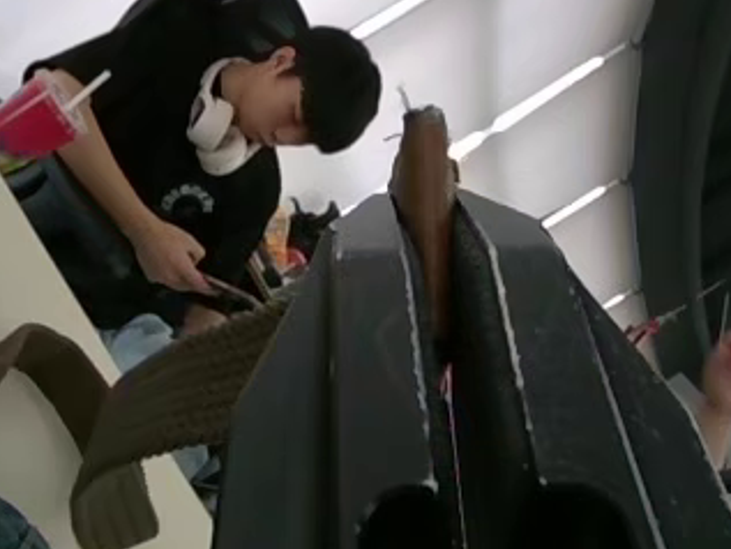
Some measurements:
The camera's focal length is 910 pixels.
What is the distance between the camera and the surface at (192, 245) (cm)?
142.7 cm
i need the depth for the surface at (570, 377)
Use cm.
6.8 cm
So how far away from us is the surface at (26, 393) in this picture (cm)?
48.6 cm
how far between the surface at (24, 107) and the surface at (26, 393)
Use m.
0.644 m
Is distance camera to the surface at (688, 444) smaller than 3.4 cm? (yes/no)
No
